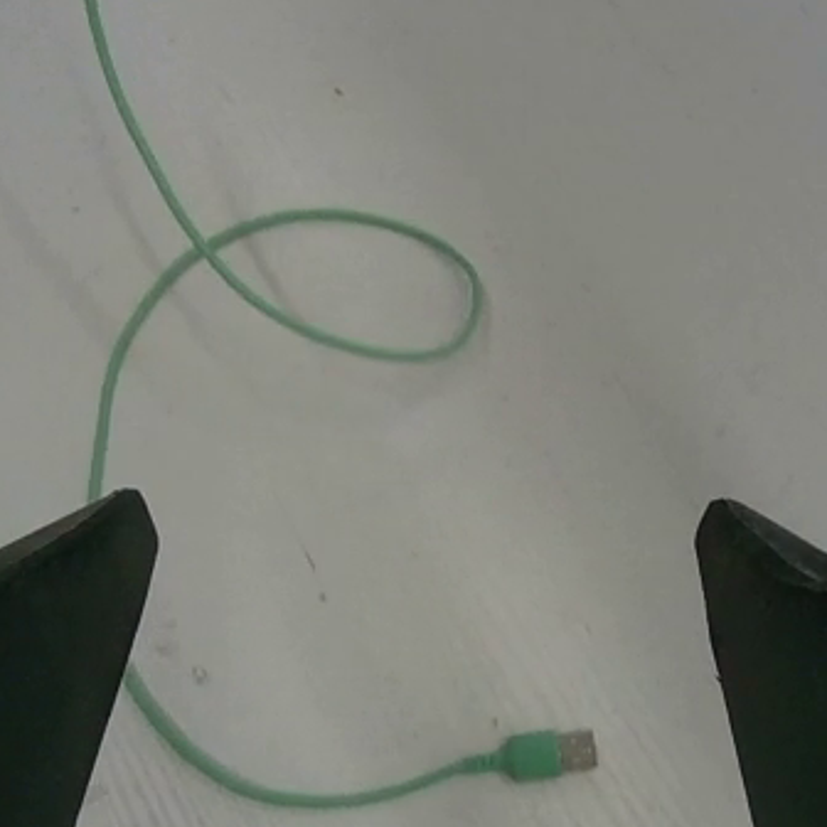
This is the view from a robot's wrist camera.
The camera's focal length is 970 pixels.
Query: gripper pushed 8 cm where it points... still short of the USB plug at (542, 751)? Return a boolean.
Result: false
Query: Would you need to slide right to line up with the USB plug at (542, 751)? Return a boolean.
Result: true
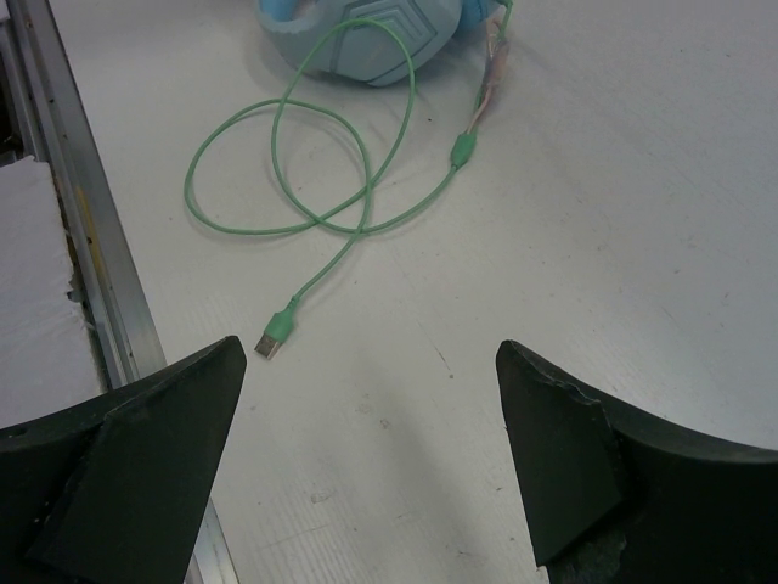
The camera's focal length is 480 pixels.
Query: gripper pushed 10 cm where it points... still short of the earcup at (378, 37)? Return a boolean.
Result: true
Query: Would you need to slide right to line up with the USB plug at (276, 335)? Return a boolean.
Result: false
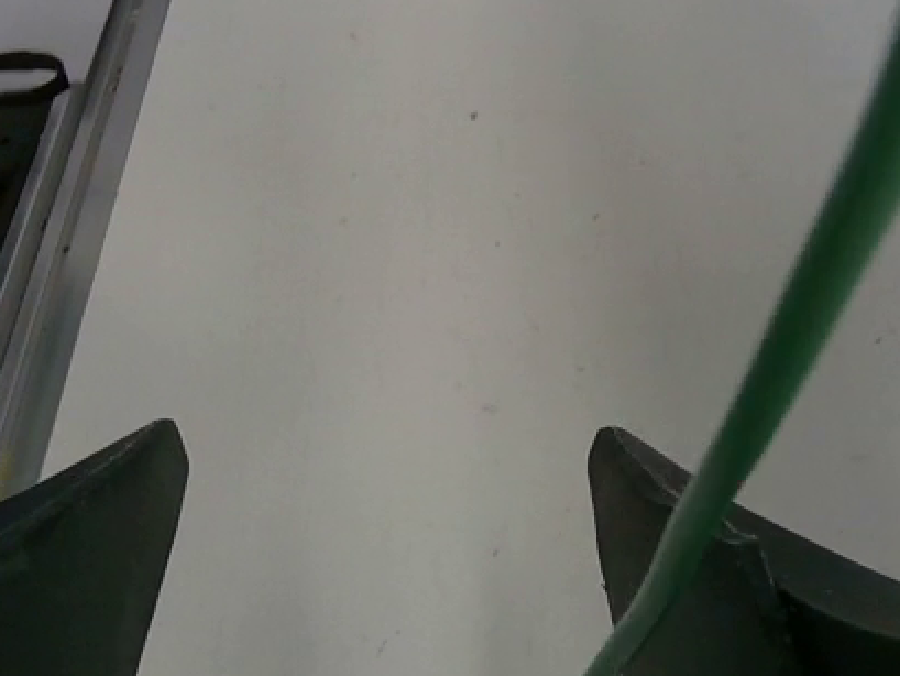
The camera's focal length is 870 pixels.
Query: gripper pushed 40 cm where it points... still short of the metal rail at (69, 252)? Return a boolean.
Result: false
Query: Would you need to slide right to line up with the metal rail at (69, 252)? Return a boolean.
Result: false
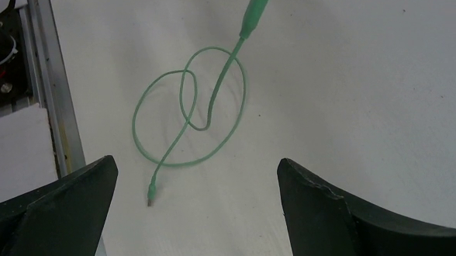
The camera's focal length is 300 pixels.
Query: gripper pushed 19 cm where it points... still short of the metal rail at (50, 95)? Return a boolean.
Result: true
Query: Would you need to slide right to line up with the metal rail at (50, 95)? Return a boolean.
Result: false
